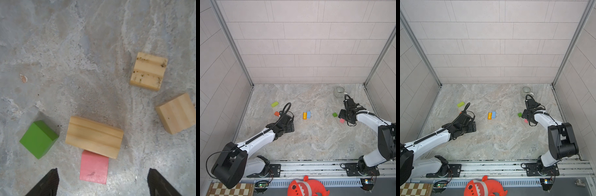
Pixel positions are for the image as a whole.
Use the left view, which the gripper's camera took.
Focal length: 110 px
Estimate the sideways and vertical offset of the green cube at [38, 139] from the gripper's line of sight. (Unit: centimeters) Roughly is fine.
7 centimetres left, then 0 centimetres up
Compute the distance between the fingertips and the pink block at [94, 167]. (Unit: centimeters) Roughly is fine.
about 4 centimetres
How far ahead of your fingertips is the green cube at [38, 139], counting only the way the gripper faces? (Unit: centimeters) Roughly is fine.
about 4 centimetres
